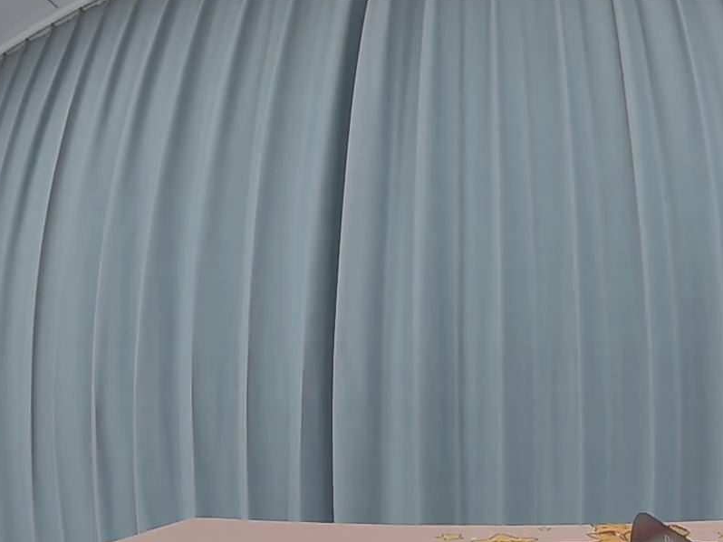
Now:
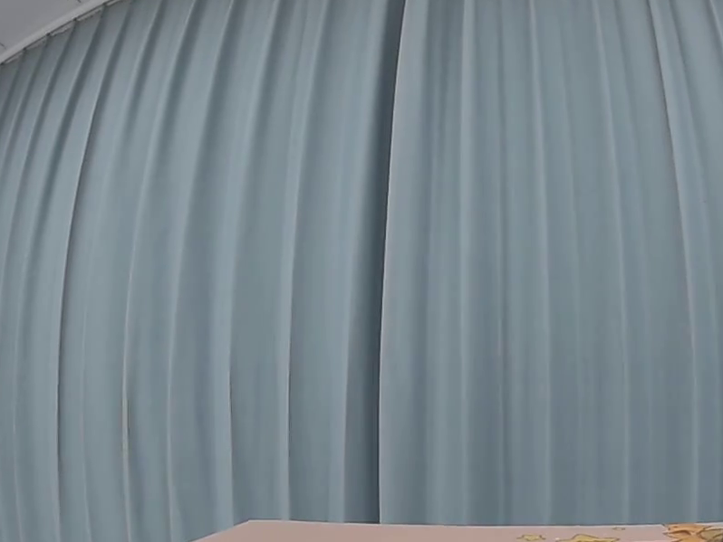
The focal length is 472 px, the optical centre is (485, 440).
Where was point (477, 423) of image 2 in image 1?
[431, 423]
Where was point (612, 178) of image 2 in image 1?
[568, 175]
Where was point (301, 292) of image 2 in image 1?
[259, 293]
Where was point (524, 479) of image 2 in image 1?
[477, 478]
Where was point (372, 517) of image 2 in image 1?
[322, 515]
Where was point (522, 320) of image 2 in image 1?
[476, 319]
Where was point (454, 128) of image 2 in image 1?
[411, 128]
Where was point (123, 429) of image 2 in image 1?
[92, 429]
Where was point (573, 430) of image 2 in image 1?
[526, 429]
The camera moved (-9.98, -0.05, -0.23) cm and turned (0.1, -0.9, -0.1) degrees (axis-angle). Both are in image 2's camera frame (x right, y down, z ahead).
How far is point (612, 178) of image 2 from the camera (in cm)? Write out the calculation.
In image 1: (568, 175)
Lens distortion: too large to triangulate
Depth ≈ 113.9 cm
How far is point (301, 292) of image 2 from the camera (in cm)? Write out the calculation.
In image 1: (259, 293)
Lens distortion: too large to triangulate
Depth ≈ 119.2 cm
